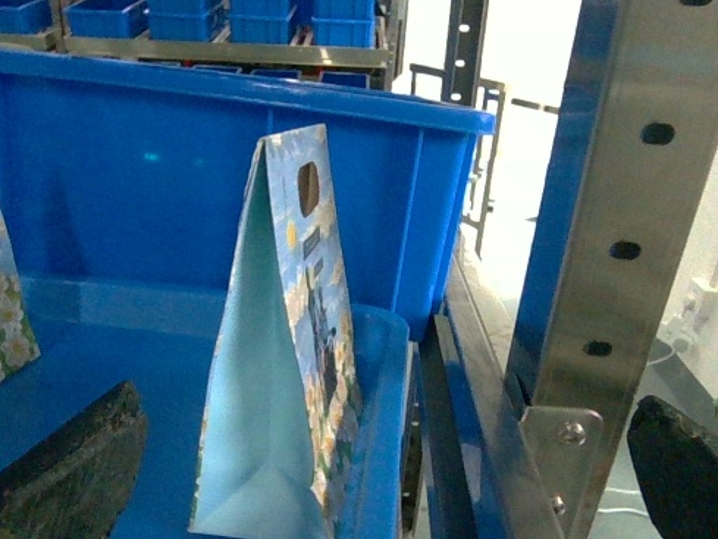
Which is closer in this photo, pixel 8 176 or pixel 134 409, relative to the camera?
pixel 134 409

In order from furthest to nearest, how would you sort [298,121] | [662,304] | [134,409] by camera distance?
1. [298,121]
2. [662,304]
3. [134,409]

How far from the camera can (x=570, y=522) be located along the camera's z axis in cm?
32.0

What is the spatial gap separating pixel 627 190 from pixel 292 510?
184 millimetres

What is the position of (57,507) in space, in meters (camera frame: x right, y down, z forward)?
(-0.038, 0.030, 0.072)

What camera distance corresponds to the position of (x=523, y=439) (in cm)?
28.5

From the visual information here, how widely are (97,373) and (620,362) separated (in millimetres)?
293

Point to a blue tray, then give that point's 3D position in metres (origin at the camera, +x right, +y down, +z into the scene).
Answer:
(367, 494), at (0.003, 0.084, 0.218)

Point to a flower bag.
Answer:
[287,362]

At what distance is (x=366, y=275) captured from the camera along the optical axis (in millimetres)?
416

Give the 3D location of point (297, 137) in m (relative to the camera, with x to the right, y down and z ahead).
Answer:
(-0.024, -0.051, 0.225)

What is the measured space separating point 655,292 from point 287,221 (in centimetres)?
16.6

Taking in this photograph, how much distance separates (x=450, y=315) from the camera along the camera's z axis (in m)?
0.42

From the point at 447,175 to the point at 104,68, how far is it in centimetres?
23.5

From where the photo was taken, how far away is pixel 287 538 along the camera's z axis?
227mm

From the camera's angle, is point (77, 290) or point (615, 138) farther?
point (77, 290)

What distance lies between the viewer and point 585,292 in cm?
26.3

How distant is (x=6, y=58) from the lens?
37.3cm

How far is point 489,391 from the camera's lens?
32.6cm
